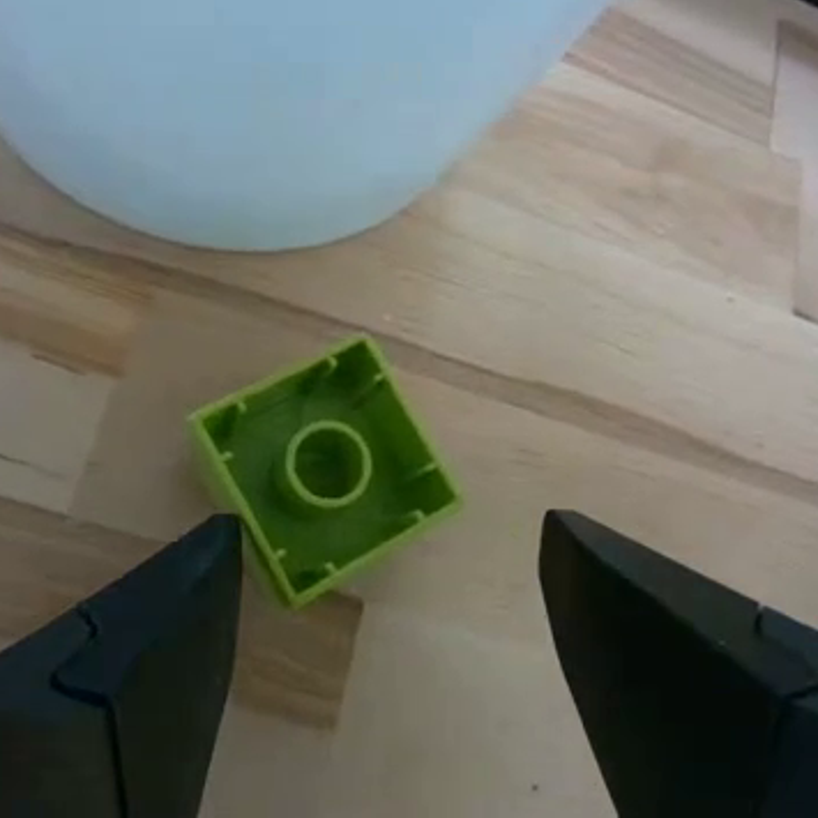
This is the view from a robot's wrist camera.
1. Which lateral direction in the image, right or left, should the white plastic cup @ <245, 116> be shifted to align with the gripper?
right
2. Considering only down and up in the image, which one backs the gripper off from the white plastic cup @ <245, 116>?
down
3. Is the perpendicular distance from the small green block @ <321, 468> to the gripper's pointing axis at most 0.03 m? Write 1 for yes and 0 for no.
1
